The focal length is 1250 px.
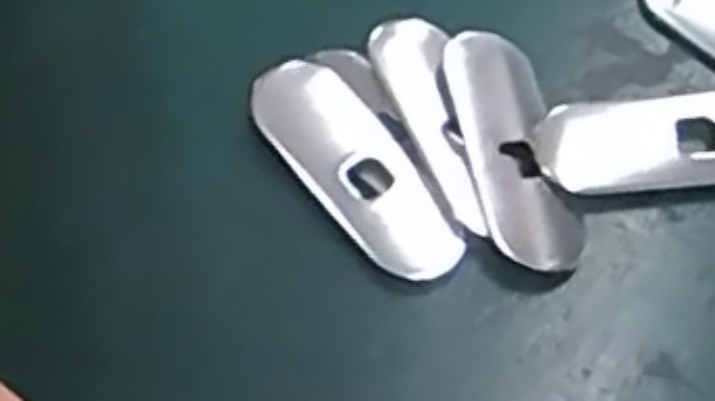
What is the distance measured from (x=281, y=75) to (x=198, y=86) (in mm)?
16

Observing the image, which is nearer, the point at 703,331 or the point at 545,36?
the point at 703,331

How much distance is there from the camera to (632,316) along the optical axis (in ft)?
0.726

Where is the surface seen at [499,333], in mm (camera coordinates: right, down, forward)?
(25, 23, 220)

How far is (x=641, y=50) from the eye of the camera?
248mm

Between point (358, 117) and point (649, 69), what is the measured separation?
5.8 centimetres

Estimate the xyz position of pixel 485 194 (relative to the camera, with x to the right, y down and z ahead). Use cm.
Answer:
(2.3, -0.1, 22.7)

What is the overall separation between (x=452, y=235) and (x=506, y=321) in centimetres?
1.8

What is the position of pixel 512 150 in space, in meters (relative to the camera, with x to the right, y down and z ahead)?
(0.028, -0.009, 0.232)

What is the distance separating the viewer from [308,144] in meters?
0.232

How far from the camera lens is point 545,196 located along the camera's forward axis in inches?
9.01

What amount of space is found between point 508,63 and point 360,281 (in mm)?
53

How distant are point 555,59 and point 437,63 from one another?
24 mm

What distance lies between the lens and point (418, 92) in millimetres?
235

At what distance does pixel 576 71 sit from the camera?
0.245 meters

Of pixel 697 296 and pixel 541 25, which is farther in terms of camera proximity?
pixel 541 25

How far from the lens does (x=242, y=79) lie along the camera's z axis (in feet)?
0.786

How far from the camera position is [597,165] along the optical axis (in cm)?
23.0

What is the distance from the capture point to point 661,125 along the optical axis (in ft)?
0.765

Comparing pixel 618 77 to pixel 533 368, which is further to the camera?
pixel 618 77
